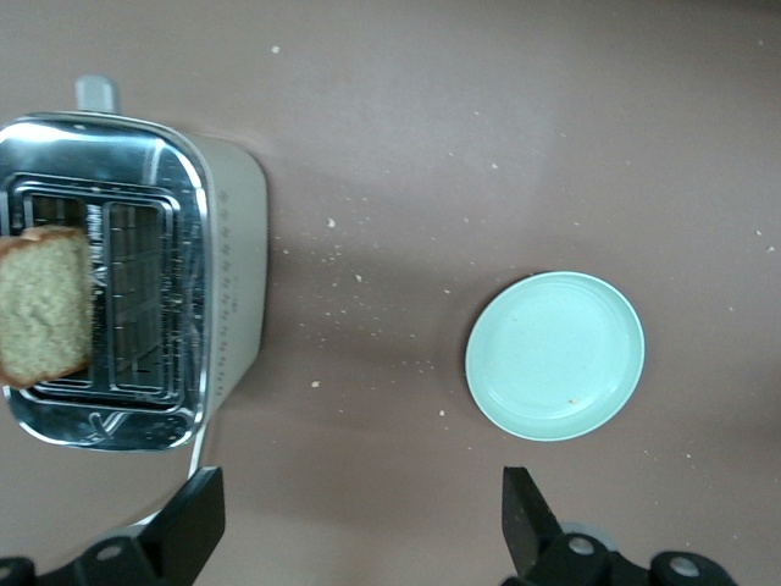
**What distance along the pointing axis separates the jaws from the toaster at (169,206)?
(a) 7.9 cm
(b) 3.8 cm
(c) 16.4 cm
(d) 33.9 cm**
(c)

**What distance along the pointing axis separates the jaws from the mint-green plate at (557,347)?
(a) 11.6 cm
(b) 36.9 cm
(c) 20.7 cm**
(b)

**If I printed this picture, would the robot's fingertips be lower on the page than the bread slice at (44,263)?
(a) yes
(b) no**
(a)

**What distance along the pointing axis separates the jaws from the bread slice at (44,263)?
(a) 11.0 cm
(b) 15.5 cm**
(b)

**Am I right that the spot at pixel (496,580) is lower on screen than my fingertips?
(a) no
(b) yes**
(b)

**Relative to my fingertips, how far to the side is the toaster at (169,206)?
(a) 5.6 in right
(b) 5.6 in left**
(b)

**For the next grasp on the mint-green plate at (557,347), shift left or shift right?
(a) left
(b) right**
(b)

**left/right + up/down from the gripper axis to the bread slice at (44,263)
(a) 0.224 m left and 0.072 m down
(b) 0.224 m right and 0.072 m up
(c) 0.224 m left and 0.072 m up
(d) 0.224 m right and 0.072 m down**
(c)

